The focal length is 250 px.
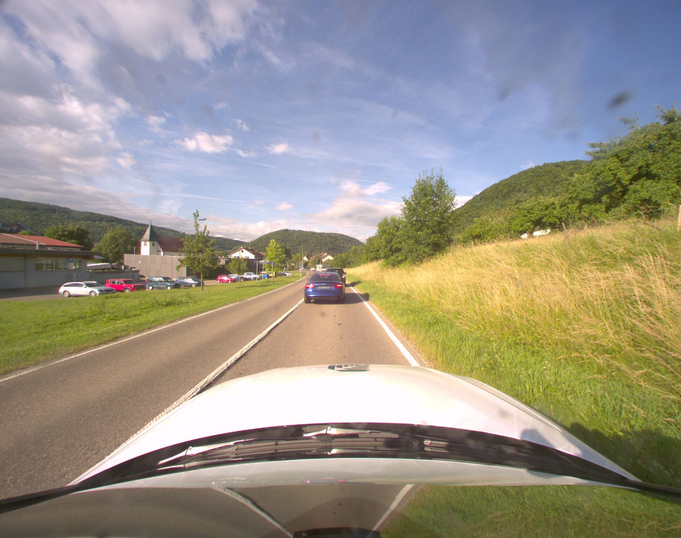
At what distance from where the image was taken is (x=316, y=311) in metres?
8.97

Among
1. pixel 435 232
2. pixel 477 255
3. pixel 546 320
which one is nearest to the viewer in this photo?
pixel 546 320

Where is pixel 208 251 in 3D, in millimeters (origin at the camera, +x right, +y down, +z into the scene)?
(-11819, -1412, 21973)

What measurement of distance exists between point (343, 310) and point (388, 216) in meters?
21.2

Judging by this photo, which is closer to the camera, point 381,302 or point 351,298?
point 381,302

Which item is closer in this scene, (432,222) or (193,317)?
(193,317)

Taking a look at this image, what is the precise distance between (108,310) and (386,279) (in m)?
14.9

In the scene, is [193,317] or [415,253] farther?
[415,253]

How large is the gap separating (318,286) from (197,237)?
16.8 metres

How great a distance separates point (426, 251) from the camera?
67.1 feet

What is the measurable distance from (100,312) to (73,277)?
36.6 meters

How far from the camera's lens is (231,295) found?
1725cm

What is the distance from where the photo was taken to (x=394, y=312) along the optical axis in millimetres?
8289

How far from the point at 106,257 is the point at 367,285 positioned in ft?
256

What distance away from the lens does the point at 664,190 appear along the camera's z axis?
13.7 m

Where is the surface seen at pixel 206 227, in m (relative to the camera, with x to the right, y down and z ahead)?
(-12.60, -3.63, 23.13)

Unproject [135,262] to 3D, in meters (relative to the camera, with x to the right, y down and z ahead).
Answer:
(-45.87, -1.01, 55.84)

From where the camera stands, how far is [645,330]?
9.60ft

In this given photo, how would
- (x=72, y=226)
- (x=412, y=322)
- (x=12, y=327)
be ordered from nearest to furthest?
(x=412, y=322)
(x=12, y=327)
(x=72, y=226)

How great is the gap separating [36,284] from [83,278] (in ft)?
17.3

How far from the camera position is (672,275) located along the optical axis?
4.59 meters

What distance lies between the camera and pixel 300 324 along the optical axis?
698cm

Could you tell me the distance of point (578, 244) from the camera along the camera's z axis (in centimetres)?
812
